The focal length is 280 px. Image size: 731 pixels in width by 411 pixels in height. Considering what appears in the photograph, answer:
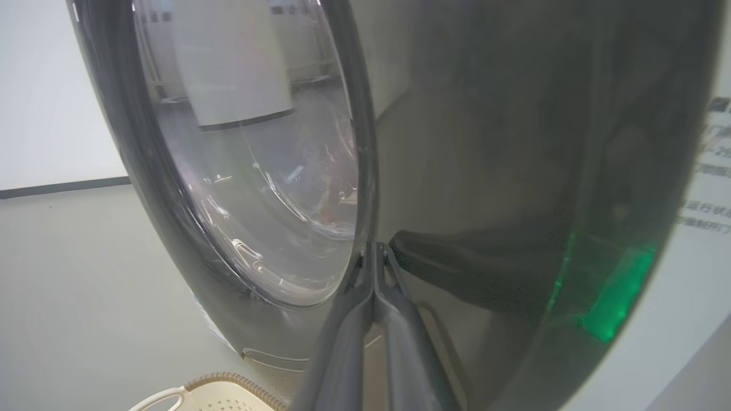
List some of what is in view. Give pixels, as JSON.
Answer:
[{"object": "washing machine door", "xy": [240, 170]}]

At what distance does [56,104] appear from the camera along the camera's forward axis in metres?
1.235

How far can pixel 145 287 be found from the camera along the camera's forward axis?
726 mm

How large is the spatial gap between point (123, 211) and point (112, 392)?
892 mm

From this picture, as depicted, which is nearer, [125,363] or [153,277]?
[125,363]

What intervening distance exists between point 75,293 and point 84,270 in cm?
10.7

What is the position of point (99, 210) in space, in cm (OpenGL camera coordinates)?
(-111.6, -1.9, -113.5)

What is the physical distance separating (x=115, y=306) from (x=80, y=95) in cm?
120.4

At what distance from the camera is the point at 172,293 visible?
2.319ft

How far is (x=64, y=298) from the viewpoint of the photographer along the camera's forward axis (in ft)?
2.255

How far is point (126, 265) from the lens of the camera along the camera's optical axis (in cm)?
81.1

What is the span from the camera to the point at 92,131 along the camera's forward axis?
4.412ft

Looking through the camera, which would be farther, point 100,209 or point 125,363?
point 100,209

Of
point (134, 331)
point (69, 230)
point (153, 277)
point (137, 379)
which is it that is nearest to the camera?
point (137, 379)

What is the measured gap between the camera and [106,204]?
1.183m

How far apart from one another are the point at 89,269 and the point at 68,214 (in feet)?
1.786

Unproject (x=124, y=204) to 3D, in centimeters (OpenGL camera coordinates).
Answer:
(-103.4, 1.0, -117.6)

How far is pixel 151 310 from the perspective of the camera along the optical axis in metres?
0.656
